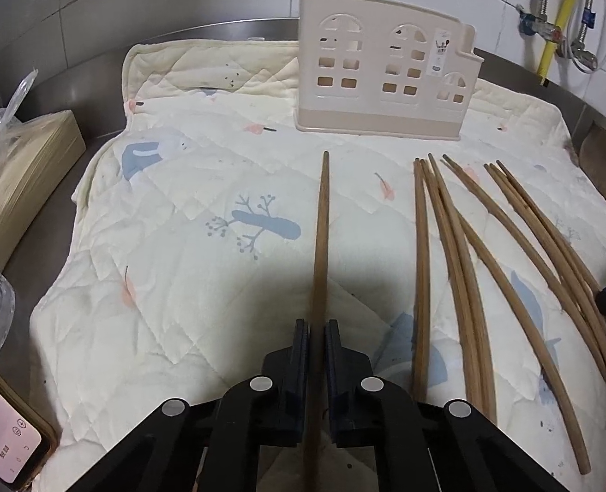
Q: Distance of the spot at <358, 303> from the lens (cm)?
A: About 14 cm
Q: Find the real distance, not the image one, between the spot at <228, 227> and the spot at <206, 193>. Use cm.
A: About 4 cm
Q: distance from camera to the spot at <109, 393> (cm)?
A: About 10 cm
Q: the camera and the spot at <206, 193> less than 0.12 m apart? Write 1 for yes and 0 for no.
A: 0
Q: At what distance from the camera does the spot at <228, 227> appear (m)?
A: About 0.17 m
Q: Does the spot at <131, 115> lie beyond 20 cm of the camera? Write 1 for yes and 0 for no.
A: 1
